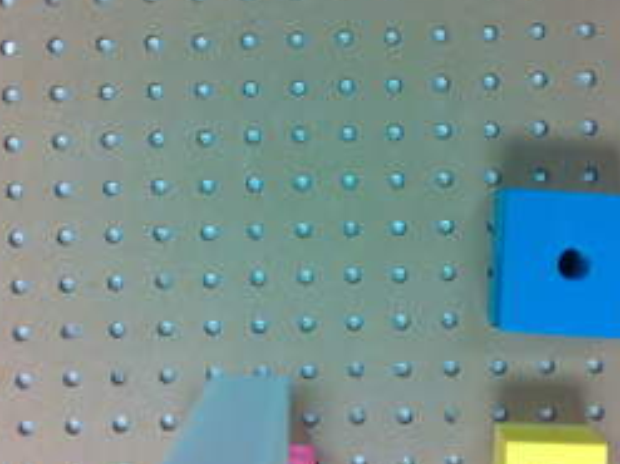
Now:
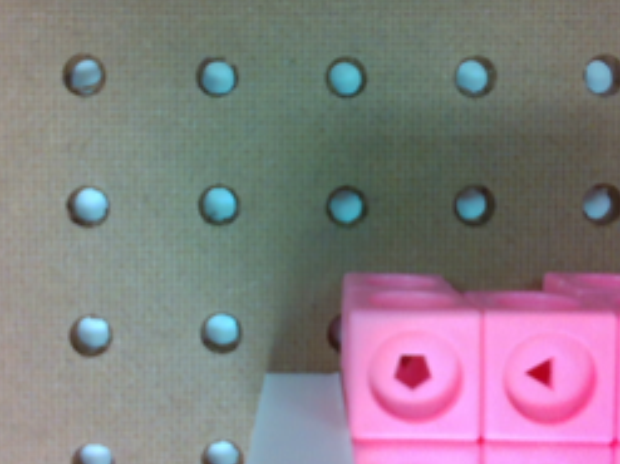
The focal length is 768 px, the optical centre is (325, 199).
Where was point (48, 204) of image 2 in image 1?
[107, 423]
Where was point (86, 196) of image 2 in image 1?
[121, 419]
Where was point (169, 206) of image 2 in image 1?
[150, 423]
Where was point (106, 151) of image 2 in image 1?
[128, 404]
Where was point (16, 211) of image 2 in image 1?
[96, 426]
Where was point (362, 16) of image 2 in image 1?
[219, 352]
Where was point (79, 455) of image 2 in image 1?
out of view
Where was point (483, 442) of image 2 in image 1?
out of view
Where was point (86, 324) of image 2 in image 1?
out of view
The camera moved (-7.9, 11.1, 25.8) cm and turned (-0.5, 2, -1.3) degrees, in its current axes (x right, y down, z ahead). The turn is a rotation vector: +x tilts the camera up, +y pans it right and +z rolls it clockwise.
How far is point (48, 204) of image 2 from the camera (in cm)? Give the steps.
Same point in image 1: (107, 423)
Lens distortion: small
With the camera's turn undone = (107, 423) rotated by (0.5, -2, 1.3) degrees = (73, 413)
Disparity in y = 413 − 204 = 209 px
Pixels from centre = 413 − 199 = 214 px
Depth = (focal length × move down − pixels from centre × move ahead) / disparity = (768 × 11.1 − 214 × 25.8) / 209 = (8524.8 − 5521.2) / 209 = 3003.6 / 209 = 14.4 cm
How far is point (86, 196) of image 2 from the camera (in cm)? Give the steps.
Same point in image 1: (121, 419)
Lens distortion: small
With the camera's turn undone = (121, 419) rotated by (0.5, -2, 1.3) degrees = (88, 409)
Disparity in y = 409 − 196 = 213 px
Pixels from centre = 409 − 199 = 210 px
Depth = (focal length × move down − pixels from centre × move ahead) / disparity = (768 × 11.1 − 210 × 25.8) / 213 = (8524.8 − 5418) / 213 = 3106.8 / 213 = 14.6 cm
